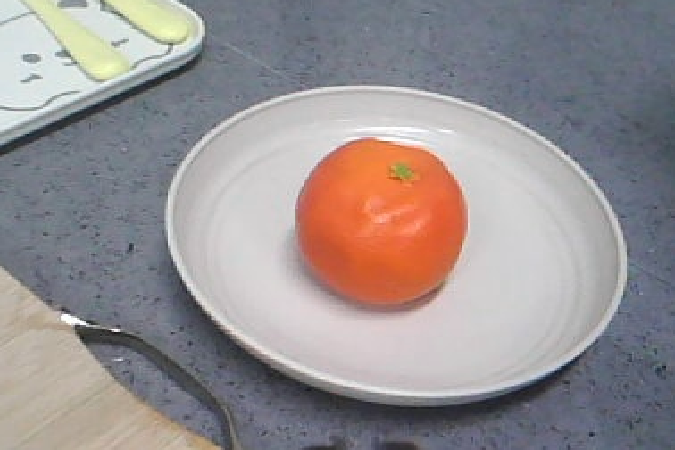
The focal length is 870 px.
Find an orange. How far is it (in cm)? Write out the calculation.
Pixel: (383, 211)
Edges: (296, 206), (462, 239)
Apparent span = √((462 - 296)² + (239 - 206)²) = 169 px
Real span ≈ 7.0 cm
Depth = focal length · real span / apparent span = 870 · 7.0 / 169 = 36.0 cm
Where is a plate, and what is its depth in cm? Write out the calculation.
Pixel: (533, 288)
Edges: (167, 204), (622, 287)
Apparent span = √((622 - 167)² + (287 - 204)²) = 463 px
Real span ≈ 19.6 cm
Depth = focal length · real span / apparent span = 870 · 19.6 / 463 = 36.8 cm
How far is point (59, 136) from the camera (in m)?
0.440
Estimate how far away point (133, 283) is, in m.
0.377
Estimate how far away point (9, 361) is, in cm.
32.1
